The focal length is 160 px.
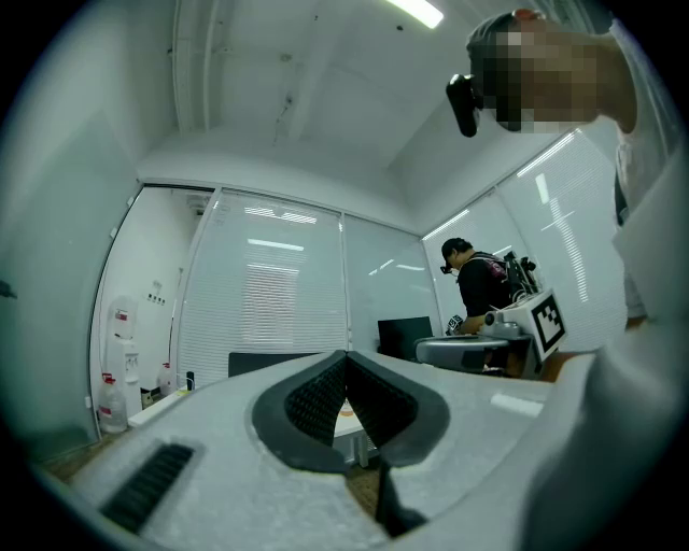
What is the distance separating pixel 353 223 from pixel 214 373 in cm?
182.4

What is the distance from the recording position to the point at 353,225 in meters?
1.754

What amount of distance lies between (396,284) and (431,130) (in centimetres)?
256.3

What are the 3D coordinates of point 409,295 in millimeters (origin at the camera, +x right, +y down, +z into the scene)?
(732, 255, 1749)

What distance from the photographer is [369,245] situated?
5.711 ft

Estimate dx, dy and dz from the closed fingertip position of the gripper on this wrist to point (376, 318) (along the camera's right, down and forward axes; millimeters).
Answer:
(286, 367, 1354)

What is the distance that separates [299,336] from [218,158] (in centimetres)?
199.7

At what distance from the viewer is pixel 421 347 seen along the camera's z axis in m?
0.163

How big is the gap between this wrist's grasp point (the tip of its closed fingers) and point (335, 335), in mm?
1216

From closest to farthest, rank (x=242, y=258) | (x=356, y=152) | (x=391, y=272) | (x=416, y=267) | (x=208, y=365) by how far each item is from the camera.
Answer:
(x=208, y=365), (x=242, y=258), (x=391, y=272), (x=416, y=267), (x=356, y=152)

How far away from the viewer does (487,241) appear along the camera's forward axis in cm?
141.4

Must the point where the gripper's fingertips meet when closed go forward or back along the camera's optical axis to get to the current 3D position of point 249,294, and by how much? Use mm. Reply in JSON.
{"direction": "forward", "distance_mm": 966}

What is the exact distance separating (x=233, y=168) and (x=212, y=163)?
10.08 inches

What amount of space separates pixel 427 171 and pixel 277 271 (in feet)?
8.235

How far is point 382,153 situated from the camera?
2.376 m

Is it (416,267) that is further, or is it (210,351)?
(416,267)

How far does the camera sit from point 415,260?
6.555 ft

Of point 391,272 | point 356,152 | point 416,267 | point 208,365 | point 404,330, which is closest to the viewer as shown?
point 208,365

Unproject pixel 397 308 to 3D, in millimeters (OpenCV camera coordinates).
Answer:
(549, 368, 1614)

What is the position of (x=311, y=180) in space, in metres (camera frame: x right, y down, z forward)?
(-0.381, -1.072, 1.709)

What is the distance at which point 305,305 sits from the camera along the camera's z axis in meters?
1.228

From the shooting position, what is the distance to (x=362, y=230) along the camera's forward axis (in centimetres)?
178.1

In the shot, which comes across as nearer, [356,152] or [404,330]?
[404,330]

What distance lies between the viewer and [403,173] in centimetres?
253.3

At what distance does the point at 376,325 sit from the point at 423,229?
1.566 metres

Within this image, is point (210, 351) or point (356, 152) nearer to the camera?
point (210, 351)

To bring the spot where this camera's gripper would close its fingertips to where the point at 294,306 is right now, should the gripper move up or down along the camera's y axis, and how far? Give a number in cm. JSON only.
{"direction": "down", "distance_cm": 20.0}
